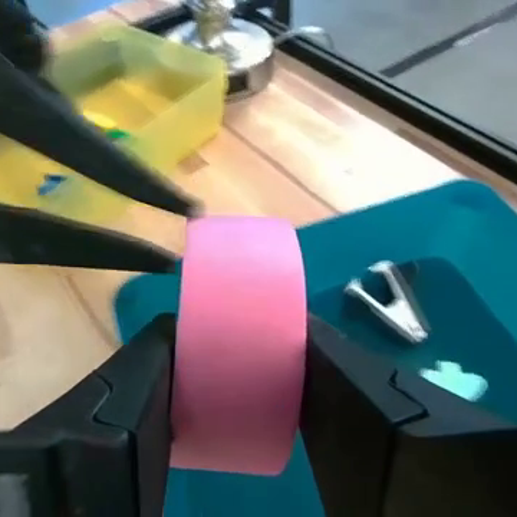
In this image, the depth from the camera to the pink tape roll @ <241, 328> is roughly 9 centimetres.
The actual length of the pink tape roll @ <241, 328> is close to 5 centimetres.
